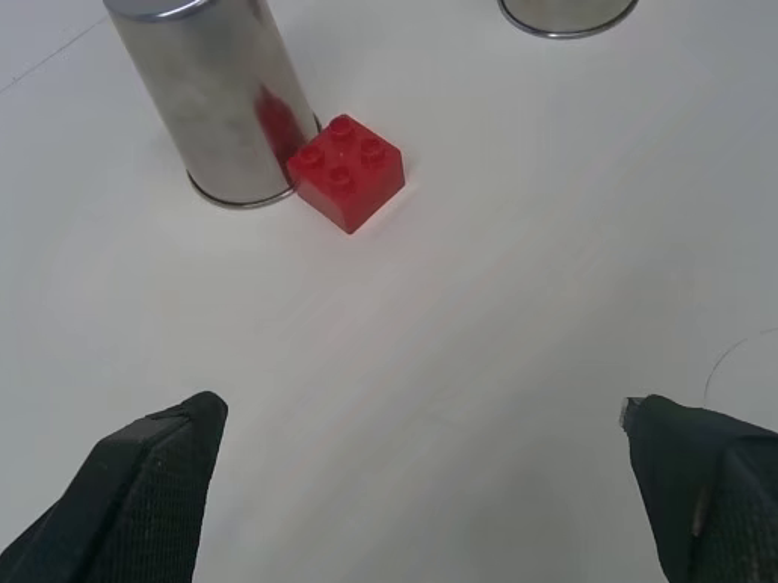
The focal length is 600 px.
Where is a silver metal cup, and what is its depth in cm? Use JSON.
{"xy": [210, 59], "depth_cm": 19.0}
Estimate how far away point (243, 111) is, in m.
0.209
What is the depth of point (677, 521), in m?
0.081
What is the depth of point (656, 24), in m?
0.243
